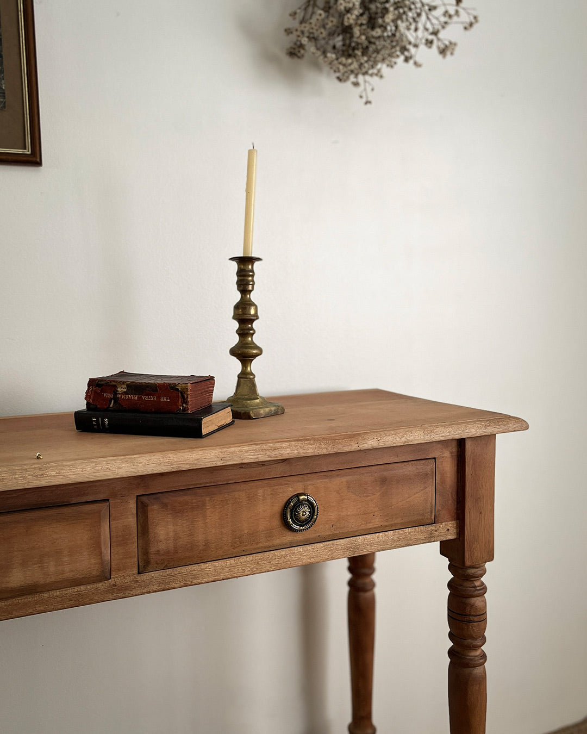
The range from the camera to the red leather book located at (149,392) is 139 cm.
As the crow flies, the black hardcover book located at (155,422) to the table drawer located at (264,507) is 20 cm.
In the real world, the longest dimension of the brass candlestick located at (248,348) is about 26 cm.
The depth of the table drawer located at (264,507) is 139 cm.
